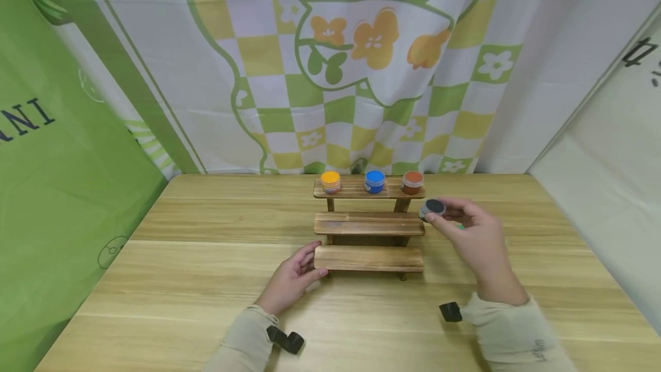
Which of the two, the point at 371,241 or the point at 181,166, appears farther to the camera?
the point at 181,166

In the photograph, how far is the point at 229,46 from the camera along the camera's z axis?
0.441m

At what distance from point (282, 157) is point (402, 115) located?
0.310m

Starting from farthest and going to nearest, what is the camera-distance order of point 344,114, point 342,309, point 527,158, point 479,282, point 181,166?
point 181,166
point 527,158
point 344,114
point 342,309
point 479,282

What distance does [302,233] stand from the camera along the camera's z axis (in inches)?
22.61

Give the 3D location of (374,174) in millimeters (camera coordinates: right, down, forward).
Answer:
(82, -22, 428)

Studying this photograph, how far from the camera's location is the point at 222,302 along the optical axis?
474 mm

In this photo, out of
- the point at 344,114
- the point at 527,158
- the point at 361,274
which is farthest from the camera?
the point at 527,158

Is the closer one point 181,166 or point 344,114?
point 344,114

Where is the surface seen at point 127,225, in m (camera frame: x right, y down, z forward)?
(-0.483, 0.107, 0.605)

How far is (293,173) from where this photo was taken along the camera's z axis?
28.43 inches

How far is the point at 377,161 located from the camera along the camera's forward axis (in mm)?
649

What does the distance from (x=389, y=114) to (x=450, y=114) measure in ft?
0.469

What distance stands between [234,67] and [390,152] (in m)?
0.399

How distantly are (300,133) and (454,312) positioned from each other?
1.552ft

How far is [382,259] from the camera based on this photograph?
459 millimetres

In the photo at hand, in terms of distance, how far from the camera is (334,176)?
1.436ft

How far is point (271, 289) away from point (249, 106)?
398 millimetres

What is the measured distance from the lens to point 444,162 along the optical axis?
0.653 m

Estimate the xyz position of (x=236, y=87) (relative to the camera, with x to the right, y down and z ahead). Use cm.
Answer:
(-17.9, -21.7, 49.7)

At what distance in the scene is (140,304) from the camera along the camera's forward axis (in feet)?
1.569

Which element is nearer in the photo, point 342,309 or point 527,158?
point 342,309

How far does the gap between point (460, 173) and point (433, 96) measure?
11.01 inches
